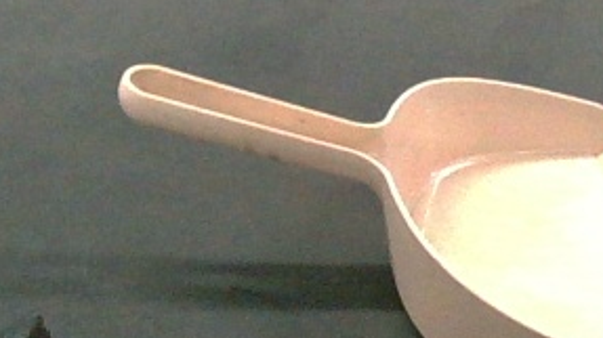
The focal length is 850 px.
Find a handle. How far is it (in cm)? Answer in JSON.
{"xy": [175, 101], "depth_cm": 39.4}
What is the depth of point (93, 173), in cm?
51.3
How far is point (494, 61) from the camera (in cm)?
67.5
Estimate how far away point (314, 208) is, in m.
0.482
